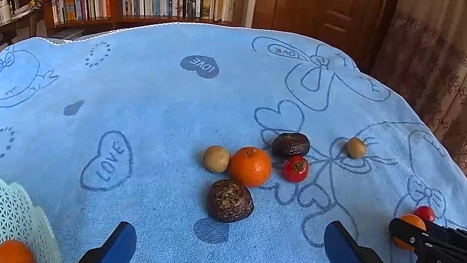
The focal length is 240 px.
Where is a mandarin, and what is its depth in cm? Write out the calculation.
Position in the image: (250, 166)
Edge pixels: (236, 151), (266, 181)
Span in pixels = sqrt((266 - 236)**2 + (181 - 151)**2) = 42 px
True span ~ 3.9 cm
Depth = focal length * true span / span in pixels = 240 * 3.9 / 42 = 22.3 cm
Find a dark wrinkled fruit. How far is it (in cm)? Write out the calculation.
Position in the image: (230, 201)
Edge pixels: (206, 203), (251, 198)
Span in pixels = sqrt((251 - 206)**2 + (203 - 198)**2) = 45 px
True span ~ 3.8 cm
Depth = focal length * true span / span in pixels = 240 * 3.8 / 45 = 20.3 cm
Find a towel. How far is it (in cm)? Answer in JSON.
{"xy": [154, 91], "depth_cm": 31.2}
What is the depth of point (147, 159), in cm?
23.4
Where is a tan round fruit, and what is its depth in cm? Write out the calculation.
Position in the image: (216, 158)
Edge pixels: (209, 171), (222, 146)
Span in pixels = sqrt((222 - 209)**2 + (171 - 146)**2) = 28 px
True span ~ 2.7 cm
Depth = focal length * true span / span in pixels = 240 * 2.7 / 28 = 23.1 cm
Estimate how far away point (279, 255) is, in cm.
18.2
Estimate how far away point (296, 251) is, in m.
0.185
